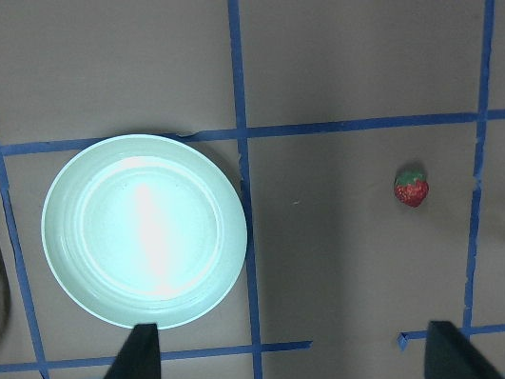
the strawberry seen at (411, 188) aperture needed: 3 cm
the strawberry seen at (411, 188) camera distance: 43 cm
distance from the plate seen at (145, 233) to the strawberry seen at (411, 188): 27 cm
